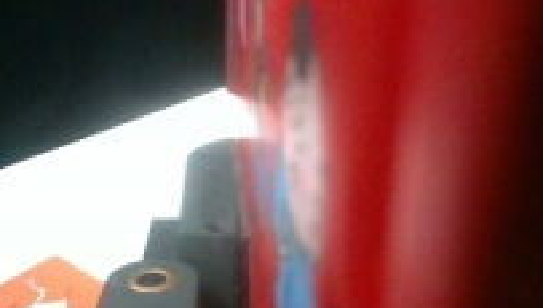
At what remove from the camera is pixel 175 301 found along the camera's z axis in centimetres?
7.6

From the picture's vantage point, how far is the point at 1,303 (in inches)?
10.87

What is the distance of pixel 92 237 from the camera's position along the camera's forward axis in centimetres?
36.9

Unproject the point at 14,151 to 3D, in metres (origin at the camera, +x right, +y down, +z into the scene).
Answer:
(-0.533, -0.005, 1.162)

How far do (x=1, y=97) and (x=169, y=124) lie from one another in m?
0.742

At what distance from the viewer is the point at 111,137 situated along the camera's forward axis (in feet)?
1.654

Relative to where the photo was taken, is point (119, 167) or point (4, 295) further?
point (119, 167)

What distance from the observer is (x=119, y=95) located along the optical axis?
1324 mm

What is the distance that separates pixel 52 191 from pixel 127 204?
0.221 feet

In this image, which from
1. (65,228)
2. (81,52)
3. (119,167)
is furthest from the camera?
(81,52)

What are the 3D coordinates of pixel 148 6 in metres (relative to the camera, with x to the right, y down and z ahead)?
(-0.286, -0.340, 1.318)

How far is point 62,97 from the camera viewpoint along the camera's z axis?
121.5 centimetres

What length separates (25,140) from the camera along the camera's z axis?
3.859 feet

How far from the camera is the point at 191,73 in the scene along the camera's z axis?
1466mm

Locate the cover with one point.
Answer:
(402, 148)

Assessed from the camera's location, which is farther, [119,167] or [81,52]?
[81,52]

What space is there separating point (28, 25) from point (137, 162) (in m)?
0.803

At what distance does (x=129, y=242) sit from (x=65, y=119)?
0.951 m
